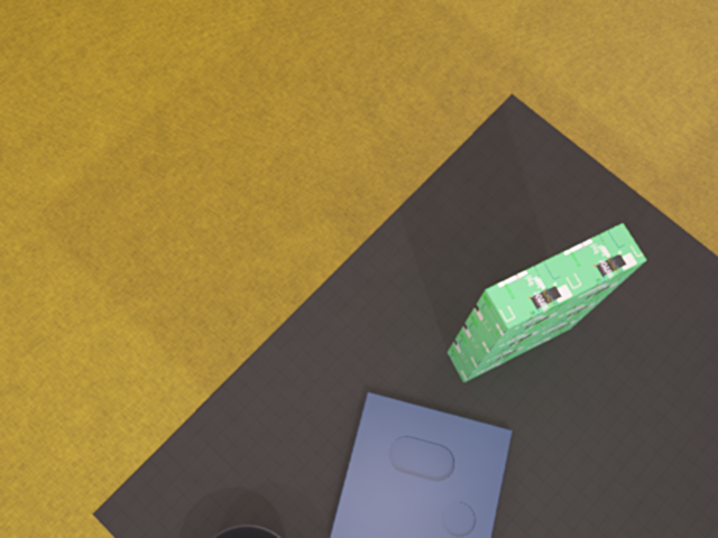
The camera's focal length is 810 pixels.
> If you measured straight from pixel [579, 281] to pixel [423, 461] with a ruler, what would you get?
30.4 cm
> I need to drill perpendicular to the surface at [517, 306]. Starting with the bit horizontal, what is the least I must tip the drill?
90 deg
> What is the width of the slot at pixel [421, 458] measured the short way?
4.1 cm
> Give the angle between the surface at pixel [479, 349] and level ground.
90 deg
